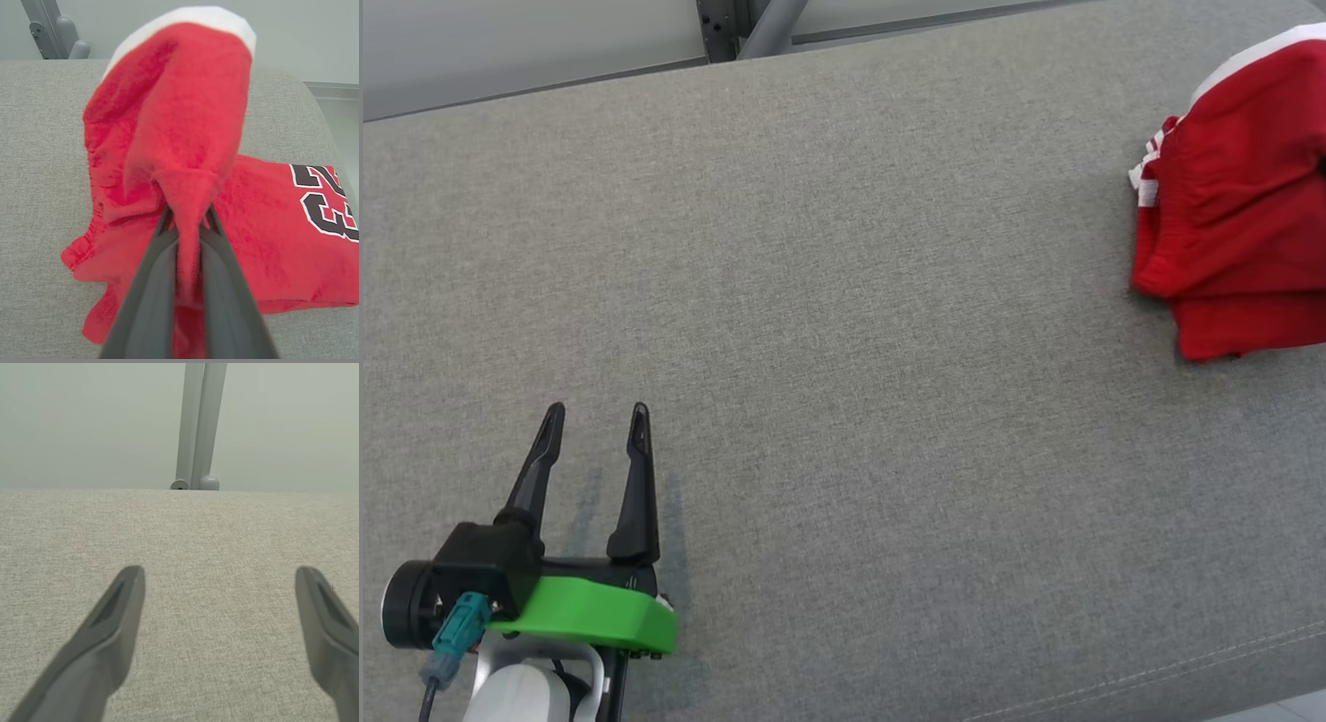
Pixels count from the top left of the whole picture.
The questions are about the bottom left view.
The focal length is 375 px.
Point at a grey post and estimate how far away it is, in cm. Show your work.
Pixel: (202, 385)
Edges: (183, 389), (222, 393)
Apparent size = sqrt((222 - 183)^2 + (393 - 389)^2) = 39 px
Physical size ≈ 6.9 cm
Distance from the camera = focal length * physical size / apparent size = 375 * 6.9 / 39 = 66.3 cm
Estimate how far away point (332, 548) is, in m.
0.316
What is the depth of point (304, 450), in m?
0.762
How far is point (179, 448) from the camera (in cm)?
68.7
